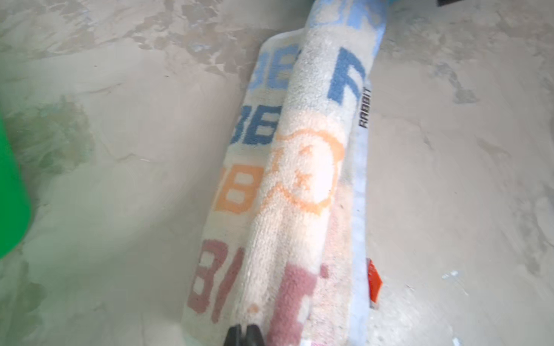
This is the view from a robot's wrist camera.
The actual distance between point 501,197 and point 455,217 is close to 0.06 metres.
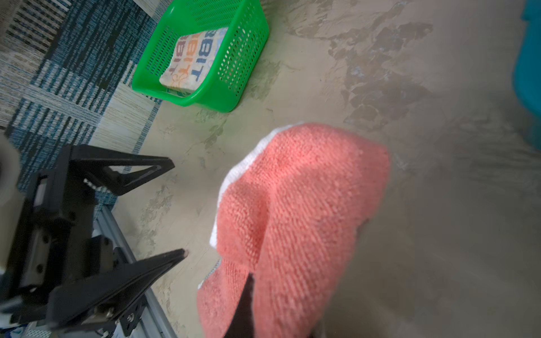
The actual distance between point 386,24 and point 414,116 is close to 0.14 metres.
